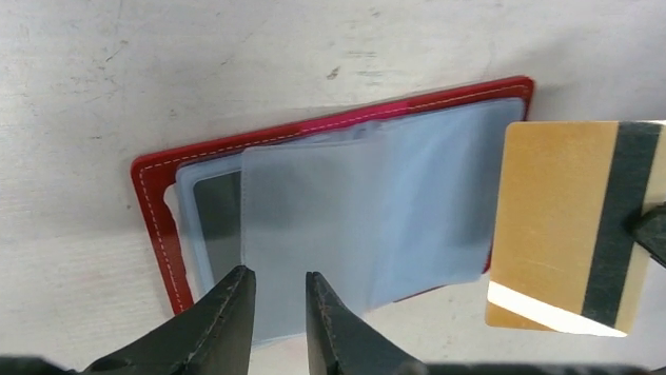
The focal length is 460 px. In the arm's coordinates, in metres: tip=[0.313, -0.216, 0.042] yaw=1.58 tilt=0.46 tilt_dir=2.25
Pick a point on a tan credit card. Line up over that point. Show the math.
Tan credit card: at (586, 171)
Where the gripper would land: (255, 235)
Error right in the picture ≈ 0.111 m
Error up in the picture ≈ 0.024 m
Picture right, in the arm's axes = (cos(yaw), sin(yaw)) = (cos(1.58), sin(1.58)) = (-0.009, 1.000)
Picture up, in the arm's axes = (-sin(yaw), cos(yaw)) = (-1.000, -0.009)
Move = error right * picture right + error up * picture up = 0.111 * (-0.009, 1.000) + 0.024 * (-1.000, -0.009) = (-0.025, 0.111) m
New position = tip + move = (0.313, -0.216) + (-0.025, 0.111) = (0.288, -0.105) m
Distance to move = sqrt((-0.025)^2 + 0.111^2) = 0.114 m
Lined up before moving (within 0.02 m)? 0.114 >= 0.02, so no
